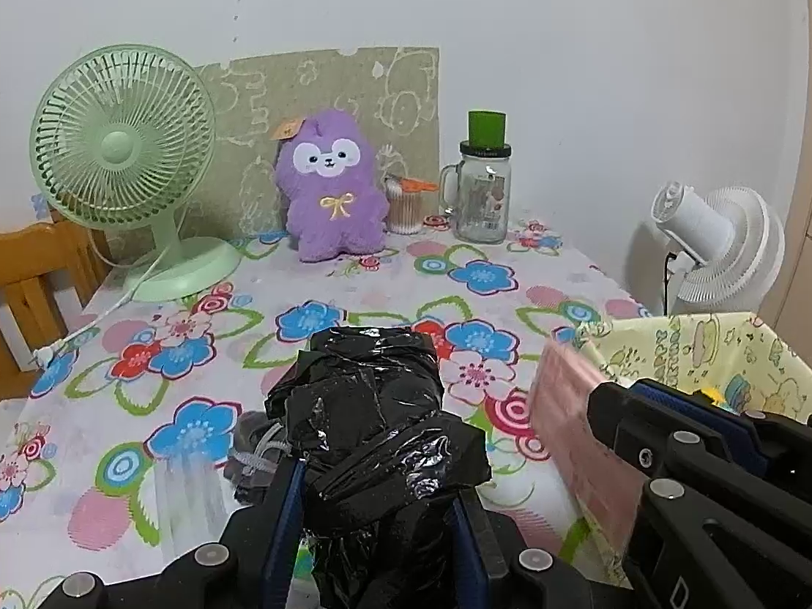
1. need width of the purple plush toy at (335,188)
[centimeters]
13 centimeters
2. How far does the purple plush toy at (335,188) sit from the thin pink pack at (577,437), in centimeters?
49 centimeters
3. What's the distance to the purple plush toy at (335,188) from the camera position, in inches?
22 inches
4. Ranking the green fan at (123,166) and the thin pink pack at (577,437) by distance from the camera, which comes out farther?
the green fan
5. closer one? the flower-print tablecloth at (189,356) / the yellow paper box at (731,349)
the yellow paper box
